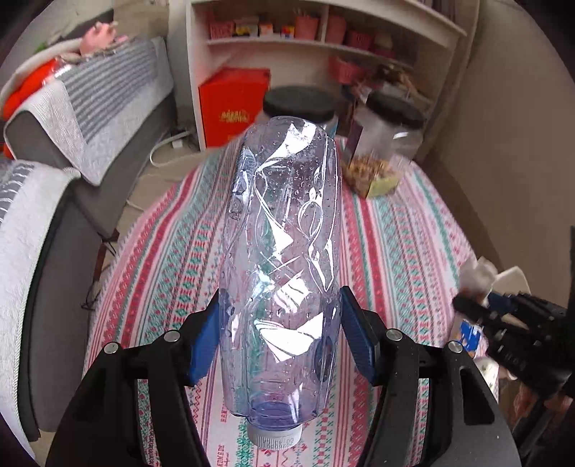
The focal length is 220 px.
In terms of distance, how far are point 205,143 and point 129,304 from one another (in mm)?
775

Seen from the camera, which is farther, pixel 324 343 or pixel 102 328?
pixel 102 328

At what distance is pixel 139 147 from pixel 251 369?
33.52 inches

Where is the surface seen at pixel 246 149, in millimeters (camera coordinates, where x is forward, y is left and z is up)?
(113, 20, 48)

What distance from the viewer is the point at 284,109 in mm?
219

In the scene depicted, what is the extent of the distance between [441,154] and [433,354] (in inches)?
43.65

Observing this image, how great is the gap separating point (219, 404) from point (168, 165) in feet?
2.76

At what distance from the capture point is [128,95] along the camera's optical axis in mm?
463

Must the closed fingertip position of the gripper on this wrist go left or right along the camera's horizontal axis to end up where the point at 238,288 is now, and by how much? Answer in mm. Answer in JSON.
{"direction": "left", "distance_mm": 20}

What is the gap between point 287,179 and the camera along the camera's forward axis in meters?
0.11

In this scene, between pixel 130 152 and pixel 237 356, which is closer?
pixel 237 356

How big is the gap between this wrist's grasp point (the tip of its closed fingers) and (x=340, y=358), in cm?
14.6

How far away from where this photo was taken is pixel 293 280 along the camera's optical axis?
95 millimetres

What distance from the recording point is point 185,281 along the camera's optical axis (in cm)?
25.3

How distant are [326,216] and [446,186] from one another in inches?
40.90

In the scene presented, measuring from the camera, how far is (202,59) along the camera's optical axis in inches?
23.52

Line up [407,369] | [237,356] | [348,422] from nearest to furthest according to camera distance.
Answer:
1. [407,369]
2. [237,356]
3. [348,422]

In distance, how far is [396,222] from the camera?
1.088ft

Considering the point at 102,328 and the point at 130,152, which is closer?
the point at 102,328

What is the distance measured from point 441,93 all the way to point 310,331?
1042mm

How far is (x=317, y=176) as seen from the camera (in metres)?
0.11

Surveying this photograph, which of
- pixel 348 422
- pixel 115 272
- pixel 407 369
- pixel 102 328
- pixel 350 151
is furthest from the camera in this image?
pixel 350 151

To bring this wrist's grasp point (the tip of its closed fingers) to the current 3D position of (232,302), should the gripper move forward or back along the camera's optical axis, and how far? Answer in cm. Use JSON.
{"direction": "back", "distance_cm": 3.7}

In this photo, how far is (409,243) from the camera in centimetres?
31.2

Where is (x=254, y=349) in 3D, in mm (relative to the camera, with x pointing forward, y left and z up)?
(86, 13, -48)

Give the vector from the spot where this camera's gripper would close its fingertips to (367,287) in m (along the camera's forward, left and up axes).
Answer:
(0.137, -0.109, -0.030)

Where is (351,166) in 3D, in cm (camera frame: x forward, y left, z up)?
(34.9, -11.5, 12.0)
